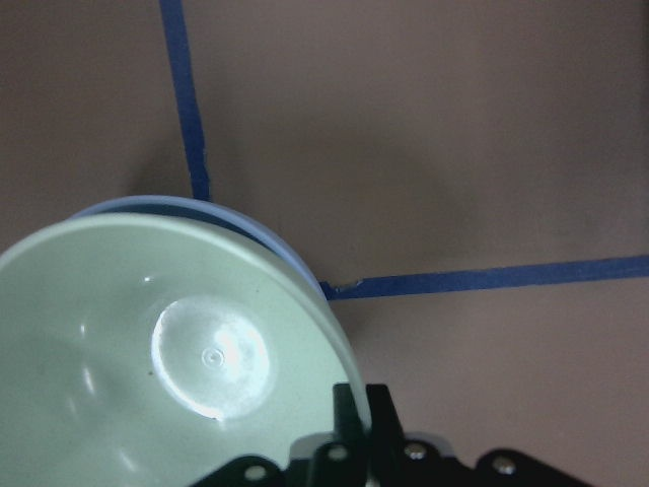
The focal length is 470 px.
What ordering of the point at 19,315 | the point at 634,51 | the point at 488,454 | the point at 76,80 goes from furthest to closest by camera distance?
the point at 76,80 → the point at 634,51 → the point at 19,315 → the point at 488,454

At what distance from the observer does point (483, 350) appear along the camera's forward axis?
224 mm

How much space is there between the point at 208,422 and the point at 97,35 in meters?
0.18

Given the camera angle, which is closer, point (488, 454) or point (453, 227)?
point (488, 454)

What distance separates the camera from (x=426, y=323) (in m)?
0.22

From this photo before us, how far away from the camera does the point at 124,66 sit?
21.2cm

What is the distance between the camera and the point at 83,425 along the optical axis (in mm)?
179

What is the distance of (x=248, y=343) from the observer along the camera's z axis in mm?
207

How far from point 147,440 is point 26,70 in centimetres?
17.6

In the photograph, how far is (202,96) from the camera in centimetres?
21.1

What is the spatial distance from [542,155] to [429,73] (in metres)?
0.06

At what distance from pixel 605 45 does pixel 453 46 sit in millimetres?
59

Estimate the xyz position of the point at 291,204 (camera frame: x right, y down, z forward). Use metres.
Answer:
(-0.016, -0.018, 0.218)

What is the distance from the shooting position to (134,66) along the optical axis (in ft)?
0.69

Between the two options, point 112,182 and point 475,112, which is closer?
point 475,112

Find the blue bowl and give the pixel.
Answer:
(243, 218)

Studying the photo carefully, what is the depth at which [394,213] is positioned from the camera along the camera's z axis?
8.38 inches

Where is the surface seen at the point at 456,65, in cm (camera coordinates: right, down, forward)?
(5.4, -7.4, 19.5)
